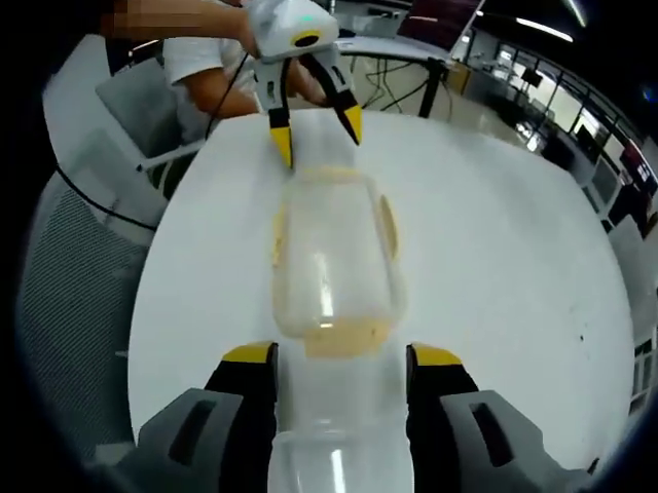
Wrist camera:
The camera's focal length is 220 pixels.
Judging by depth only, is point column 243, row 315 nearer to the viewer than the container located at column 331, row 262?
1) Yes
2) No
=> 1) Yes
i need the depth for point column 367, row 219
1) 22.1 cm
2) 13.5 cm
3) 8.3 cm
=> 1) 22.1 cm
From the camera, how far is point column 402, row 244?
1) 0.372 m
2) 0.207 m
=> 2) 0.207 m
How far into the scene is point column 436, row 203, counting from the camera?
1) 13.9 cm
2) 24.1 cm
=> 2) 24.1 cm
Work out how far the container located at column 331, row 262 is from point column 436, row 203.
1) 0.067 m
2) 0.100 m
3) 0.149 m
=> 3) 0.149 m
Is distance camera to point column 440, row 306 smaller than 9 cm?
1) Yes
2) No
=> 2) No
